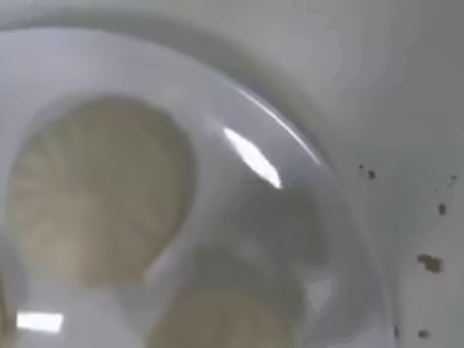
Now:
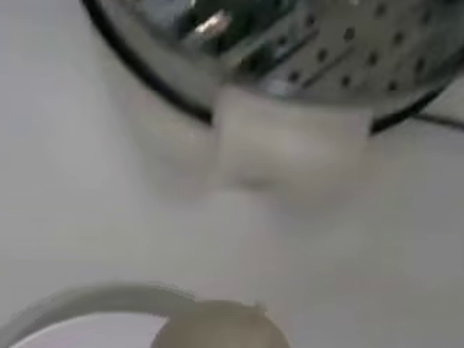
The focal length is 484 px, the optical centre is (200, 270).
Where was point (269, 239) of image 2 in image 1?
out of view
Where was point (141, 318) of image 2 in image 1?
[135, 48]
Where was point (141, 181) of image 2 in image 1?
out of view
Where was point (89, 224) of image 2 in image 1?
out of view
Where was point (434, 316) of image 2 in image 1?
out of view
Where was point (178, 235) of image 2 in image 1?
out of view
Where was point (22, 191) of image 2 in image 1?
out of view
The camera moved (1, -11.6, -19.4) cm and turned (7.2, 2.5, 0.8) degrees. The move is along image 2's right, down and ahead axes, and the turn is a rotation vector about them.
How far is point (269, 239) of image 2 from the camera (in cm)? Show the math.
In image 1: out of view, so can't triangulate
Estimated depth ≈ 45.8 cm
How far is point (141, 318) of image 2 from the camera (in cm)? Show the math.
In image 1: (135, 48)
Lens distortion: small
Without the rotation = (135, 48) rotated by (-7.2, -2.5, -0.8) degrees = (114, 118)
Shift in y = 118 - 318 = -200 px
Pixels from centre = 118 - 270 = -152 px
Depth = (focal length · move down - pixels from centre · move ahead) / shift = (484 · (-11.6) - (-152) · (-19.4)) / (-200) = (-5614.4 - 2948.8) / (-200) = -8563.2 / (-200) = 42.8 cm
